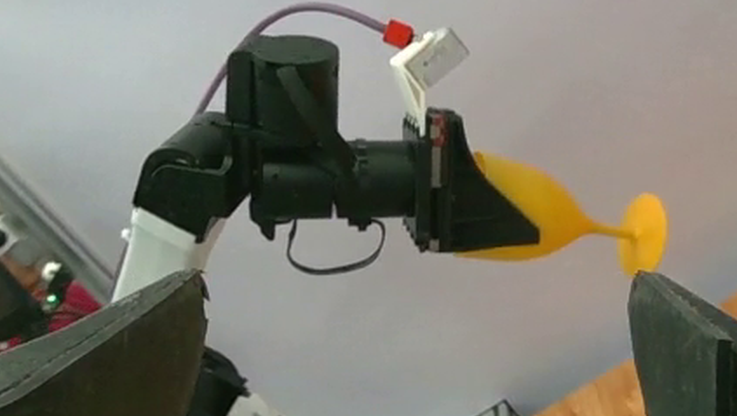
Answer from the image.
**Question:** Depth estimate for the point at [723, 134], please. Use a full sentence.
**Answer:** The point at [723, 134] sits 84.0 centimeters from the camera.

**Question:** Estimate, in the real 3D scene, the distance from the point at [723, 134] to the point at [201, 319]. Use a full sentence.
**Answer:** The distance of the point at [723, 134] from the point at [201, 319] is about 83.0 centimeters.

**Question:** Give the 3D distance separating the point at [690, 242] and the point at [27, 84]. Use a full sentence.
**Answer:** The Euclidean distance from the point at [690, 242] to the point at [27, 84] measures 80.7 centimeters.

**Question:** The point at [338, 314] from the point at [563, 49], distance? Use a full sentence.
**Answer:** The estimated distance from the point at [563, 49] to the point at [338, 314] is 43.2 centimeters.

**Question:** Tell me how much more distant the point at [338, 314] is than the point at [201, 319]. Use a full sentence.
**Answer:** The front-to-back separation from the point at [201, 319] back to the point at [338, 314] is 82.1 centimeters.

